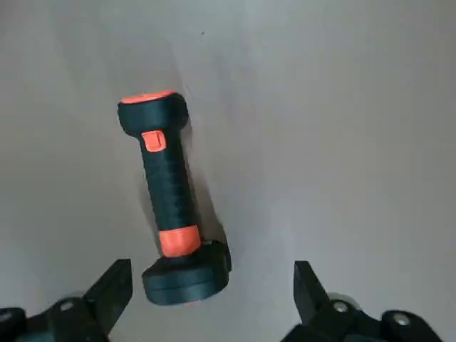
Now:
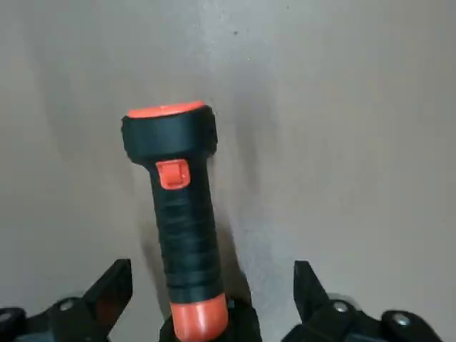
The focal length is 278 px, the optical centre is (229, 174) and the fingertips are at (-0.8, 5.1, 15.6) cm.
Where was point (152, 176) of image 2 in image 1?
[140, 142]
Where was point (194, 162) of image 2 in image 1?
[168, 132]
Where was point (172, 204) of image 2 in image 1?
[155, 162]
